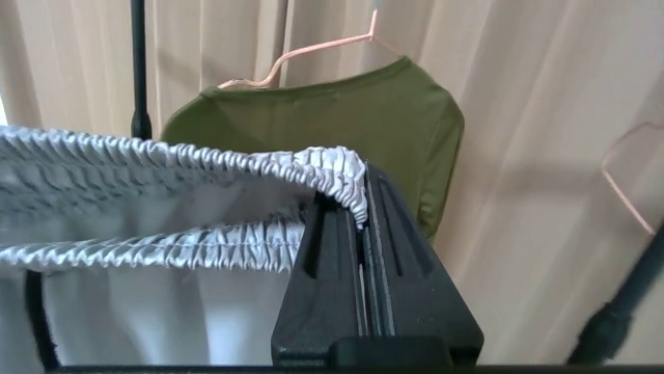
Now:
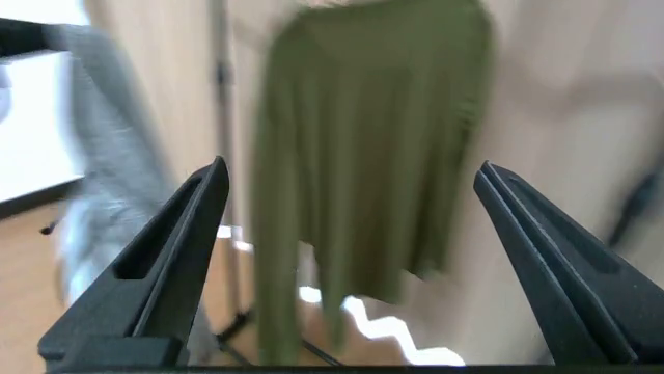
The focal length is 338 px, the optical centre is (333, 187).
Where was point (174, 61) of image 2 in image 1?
[88, 104]
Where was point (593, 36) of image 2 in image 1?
[541, 133]
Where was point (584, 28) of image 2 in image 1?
[532, 124]
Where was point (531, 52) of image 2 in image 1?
[482, 140]
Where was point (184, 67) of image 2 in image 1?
[99, 111]
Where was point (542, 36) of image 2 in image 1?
[492, 126]
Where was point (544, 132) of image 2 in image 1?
[493, 219]
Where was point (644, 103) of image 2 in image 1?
[587, 201]
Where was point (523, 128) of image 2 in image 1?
[472, 213]
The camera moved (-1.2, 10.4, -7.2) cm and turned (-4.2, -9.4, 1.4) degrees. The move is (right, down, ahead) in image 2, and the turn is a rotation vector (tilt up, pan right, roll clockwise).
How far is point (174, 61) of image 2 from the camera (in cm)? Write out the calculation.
In image 1: (88, 104)
Lens distortion: small
Without the rotation = (88, 104) rotated by (4.2, 9.4, -1.4) degrees = (159, 92)
Disparity in y = 92 - 61 = 31 px
Pixels from centre = 92 - 187 = -95 px
Depth = (focal length × move down - pixels from centre × move ahead) / disparity = (338 × 10.4 - (-95) × (-7.2)) / 31 = (3515.2 - 684) / 31 = 2831.2 / 31 = 91.3 cm
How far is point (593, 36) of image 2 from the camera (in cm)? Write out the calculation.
In image 1: (541, 133)
Lens distortion: small
Without the rotation = (541, 133) rotated by (4.2, 9.4, -1.4) degrees = (629, 92)
Disparity in y = 92 - 36 = 56 px
Pixels from centre = 92 - 187 = -95 px
Depth = (focal length × move down - pixels from centre × move ahead) / disparity = (338 × 10.4 - (-95) × (-7.2)) / 56 = (3515.2 - 684) / 56 = 2831.2 / 56 = 50.6 cm
